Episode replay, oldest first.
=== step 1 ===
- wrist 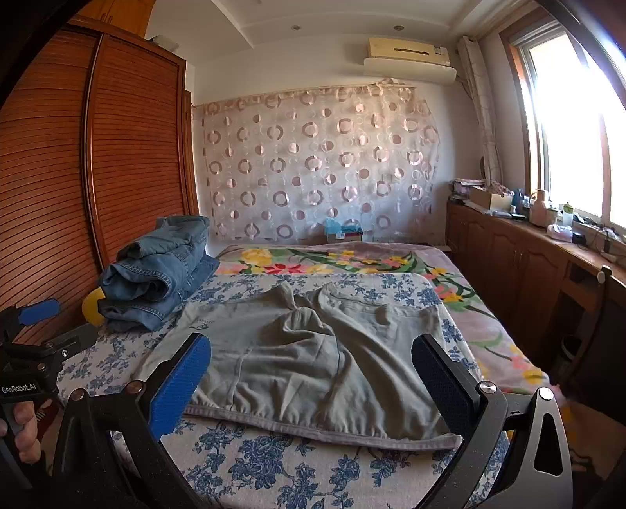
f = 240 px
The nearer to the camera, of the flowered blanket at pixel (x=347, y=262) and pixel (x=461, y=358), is pixel (x=461, y=358).
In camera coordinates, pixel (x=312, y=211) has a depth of 2.19 m.
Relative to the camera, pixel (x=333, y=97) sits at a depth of 1.79 m.
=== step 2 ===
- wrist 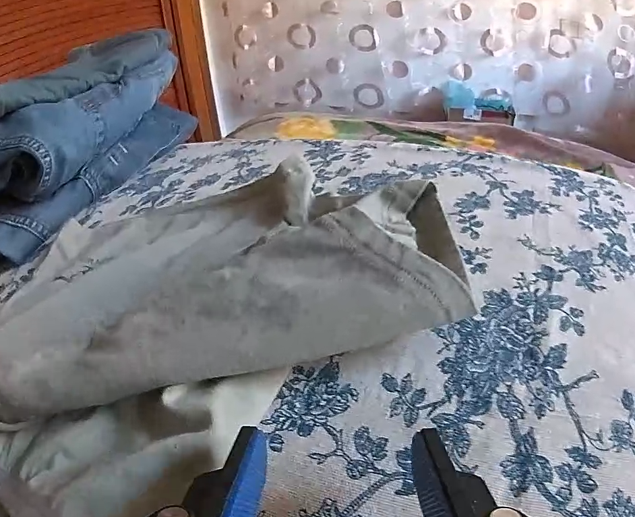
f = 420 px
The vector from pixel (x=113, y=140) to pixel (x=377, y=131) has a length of 1.04 m.
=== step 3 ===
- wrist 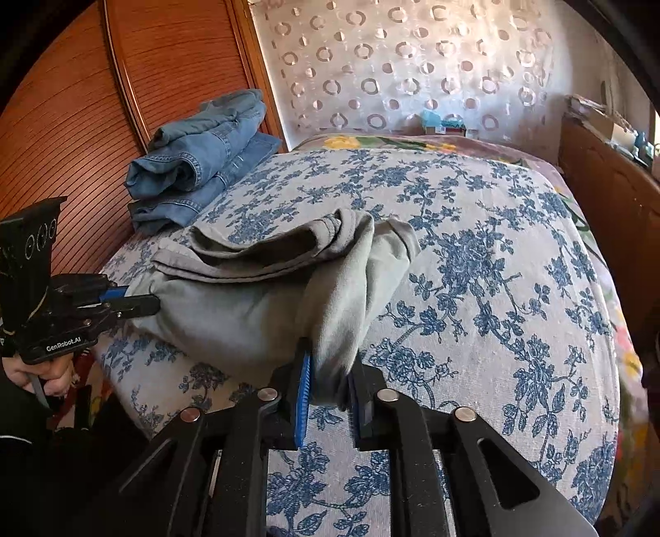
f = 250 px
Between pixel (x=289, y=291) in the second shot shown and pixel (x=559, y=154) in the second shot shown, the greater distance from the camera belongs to pixel (x=559, y=154) in the second shot shown.
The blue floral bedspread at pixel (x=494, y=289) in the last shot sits 0.17 m from the camera.
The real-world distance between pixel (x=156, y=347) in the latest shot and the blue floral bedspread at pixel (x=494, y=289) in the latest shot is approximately 0.29 m.
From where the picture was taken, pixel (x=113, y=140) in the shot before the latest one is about 0.37 m away.
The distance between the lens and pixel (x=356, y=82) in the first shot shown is 1.71 m.
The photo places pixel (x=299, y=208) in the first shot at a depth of 2.20 m.
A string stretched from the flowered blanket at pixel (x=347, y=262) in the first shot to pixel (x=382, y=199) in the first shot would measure 1.05 m.
